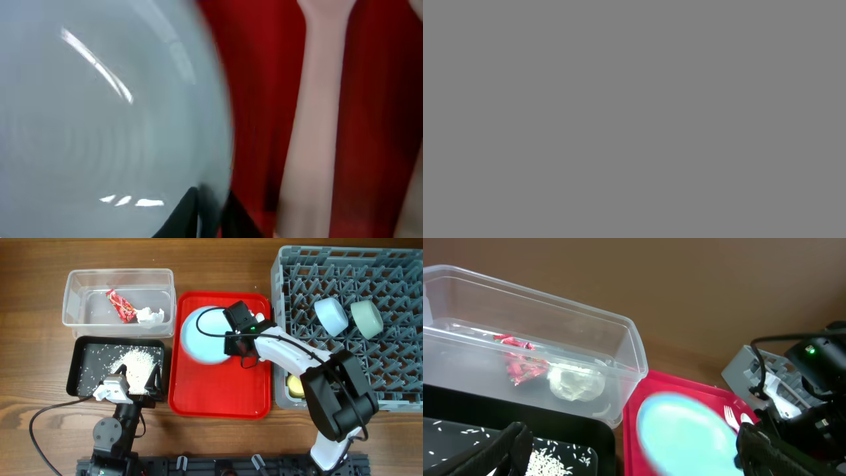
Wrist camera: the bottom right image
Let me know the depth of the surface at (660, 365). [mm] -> roughly 528 millimeters
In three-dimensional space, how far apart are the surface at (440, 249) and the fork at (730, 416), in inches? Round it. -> roughly 28 inches
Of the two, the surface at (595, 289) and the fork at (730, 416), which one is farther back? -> the surface at (595, 289)
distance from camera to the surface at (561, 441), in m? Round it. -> roughly 0.26 meters
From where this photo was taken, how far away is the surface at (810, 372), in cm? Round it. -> roughly 23 centimeters
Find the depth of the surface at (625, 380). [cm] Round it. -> roughly 27 centimeters
